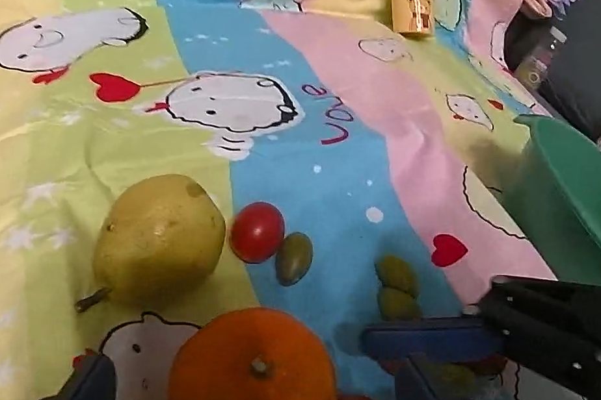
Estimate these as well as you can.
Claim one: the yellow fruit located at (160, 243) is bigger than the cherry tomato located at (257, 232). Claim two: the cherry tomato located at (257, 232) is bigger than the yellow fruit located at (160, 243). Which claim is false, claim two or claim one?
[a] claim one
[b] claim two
[b] claim two
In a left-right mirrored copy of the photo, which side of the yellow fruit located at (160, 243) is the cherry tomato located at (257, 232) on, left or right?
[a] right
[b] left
[b] left
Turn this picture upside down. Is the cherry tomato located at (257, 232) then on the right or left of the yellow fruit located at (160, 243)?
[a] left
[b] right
[a] left
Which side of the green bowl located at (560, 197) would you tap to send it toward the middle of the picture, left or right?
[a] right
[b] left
[a] right
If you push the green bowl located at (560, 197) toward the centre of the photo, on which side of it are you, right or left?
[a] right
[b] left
[a] right
